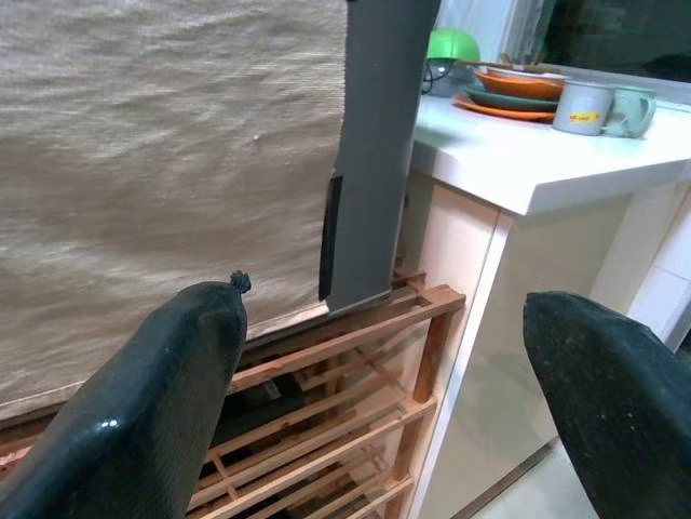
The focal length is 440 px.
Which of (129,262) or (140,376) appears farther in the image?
(129,262)

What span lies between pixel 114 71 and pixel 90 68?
0.038 feet

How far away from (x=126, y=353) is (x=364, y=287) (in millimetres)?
382

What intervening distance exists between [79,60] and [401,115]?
0.234 metres

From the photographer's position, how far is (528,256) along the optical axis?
520 mm

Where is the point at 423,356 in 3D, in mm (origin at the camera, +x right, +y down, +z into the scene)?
(100, 128, 594)

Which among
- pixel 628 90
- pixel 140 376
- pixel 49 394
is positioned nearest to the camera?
pixel 140 376

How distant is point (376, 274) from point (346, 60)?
0.212 meters

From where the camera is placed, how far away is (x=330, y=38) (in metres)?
0.297

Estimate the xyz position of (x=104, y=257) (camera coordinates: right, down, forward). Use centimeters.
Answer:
(-15.4, -0.2, 27.5)

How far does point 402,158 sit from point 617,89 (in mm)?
622

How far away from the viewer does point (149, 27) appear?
0.235m

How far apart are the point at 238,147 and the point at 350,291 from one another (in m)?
0.192

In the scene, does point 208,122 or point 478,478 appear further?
point 478,478

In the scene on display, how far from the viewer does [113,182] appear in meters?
0.257

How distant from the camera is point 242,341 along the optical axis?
97 millimetres

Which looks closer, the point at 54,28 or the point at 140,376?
the point at 140,376

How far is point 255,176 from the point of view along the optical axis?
1.012ft

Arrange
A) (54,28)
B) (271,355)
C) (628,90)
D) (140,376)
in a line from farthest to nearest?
1. (628,90)
2. (271,355)
3. (54,28)
4. (140,376)

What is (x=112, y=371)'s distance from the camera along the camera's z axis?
0.209 feet

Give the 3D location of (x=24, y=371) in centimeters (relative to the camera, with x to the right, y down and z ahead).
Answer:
(-21.0, 7.1, 28.2)

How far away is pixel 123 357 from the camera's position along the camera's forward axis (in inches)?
2.61

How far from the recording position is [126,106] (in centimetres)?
24.4
